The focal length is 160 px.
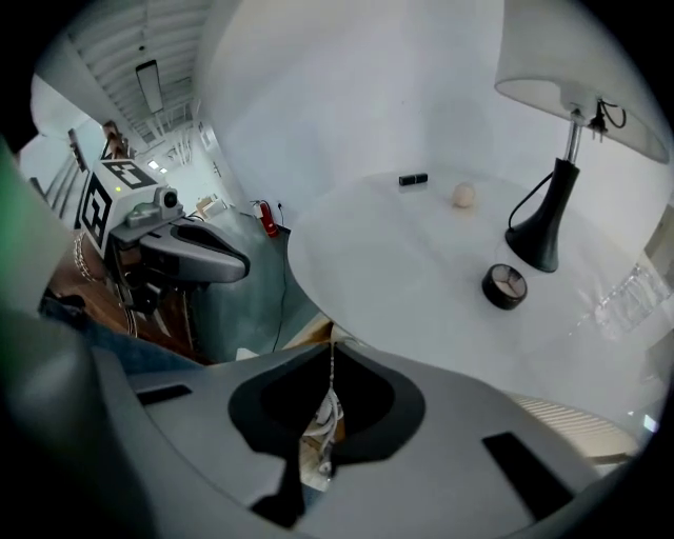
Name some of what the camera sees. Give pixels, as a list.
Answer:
- strip light [146,84]

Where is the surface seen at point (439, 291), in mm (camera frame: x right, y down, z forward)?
(109, 26, 157)

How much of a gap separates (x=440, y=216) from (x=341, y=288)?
0.221 m

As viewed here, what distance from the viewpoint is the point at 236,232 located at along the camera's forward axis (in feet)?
7.751

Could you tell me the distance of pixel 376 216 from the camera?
0.943 ft

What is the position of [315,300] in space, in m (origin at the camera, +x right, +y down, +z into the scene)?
(-0.029, 0.039, 0.183)

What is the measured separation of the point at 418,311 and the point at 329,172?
905 millimetres

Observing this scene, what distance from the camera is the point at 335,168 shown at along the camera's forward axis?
780mm

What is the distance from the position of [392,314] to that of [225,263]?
0.540 ft

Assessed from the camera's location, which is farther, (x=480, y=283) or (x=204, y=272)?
(x=480, y=283)

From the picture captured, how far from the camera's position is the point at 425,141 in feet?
1.379

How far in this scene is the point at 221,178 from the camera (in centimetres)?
261.8

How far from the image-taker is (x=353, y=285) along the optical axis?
0.619ft

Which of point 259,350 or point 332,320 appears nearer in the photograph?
point 332,320

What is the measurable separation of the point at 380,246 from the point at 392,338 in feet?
0.434

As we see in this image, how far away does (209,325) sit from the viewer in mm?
1160

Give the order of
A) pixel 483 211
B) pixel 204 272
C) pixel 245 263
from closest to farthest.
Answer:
pixel 204 272
pixel 245 263
pixel 483 211

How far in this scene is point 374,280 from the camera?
18.7cm
